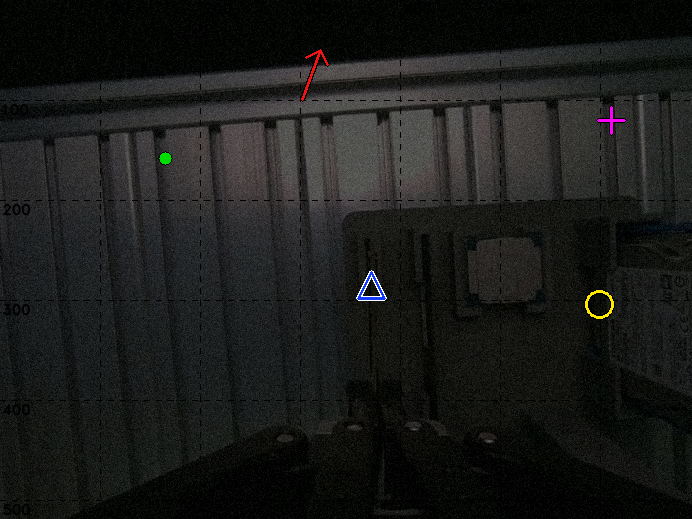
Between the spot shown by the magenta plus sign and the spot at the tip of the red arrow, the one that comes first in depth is the spot shown by the magenta plus sign.
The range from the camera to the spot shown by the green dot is 0.30 m.
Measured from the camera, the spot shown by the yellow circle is 0.28 m away.
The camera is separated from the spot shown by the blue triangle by 0.27 m.
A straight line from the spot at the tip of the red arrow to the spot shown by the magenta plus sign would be 0.92 m long.
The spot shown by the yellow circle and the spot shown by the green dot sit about 0.31 m from each other.
